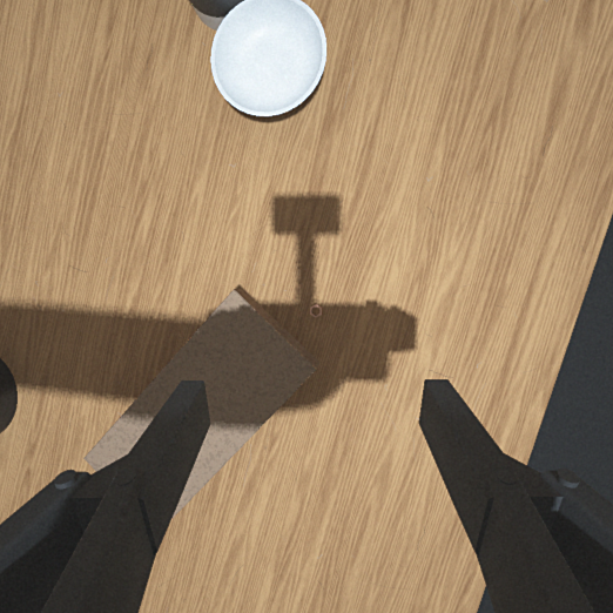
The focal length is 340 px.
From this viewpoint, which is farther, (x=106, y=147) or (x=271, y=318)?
(x=106, y=147)

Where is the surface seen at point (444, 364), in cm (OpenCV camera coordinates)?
(10.9, 4.6, 26.6)

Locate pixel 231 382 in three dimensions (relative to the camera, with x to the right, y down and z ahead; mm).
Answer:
(-58, 59, 264)

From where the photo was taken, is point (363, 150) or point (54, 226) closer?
point (363, 150)

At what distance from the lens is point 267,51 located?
0.27 meters

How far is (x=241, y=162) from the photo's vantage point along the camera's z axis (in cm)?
28.1

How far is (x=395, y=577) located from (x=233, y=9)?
0.47 m

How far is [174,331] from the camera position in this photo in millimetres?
295

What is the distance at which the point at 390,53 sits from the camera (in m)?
0.26

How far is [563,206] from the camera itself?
249 millimetres

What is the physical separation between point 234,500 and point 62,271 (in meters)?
0.26

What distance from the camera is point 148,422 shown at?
27.6 centimetres

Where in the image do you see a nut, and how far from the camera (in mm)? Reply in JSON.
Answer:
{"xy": [312, 312], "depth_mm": 277}

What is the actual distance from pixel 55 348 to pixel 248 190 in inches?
8.95

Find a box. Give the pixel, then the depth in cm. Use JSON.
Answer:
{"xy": [236, 383], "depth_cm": 26.4}

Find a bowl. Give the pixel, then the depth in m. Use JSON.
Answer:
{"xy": [268, 54], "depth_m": 0.270}

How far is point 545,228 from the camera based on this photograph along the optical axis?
0.826ft

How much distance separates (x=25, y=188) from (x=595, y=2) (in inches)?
18.80

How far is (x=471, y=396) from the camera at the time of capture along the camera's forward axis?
0.26 meters
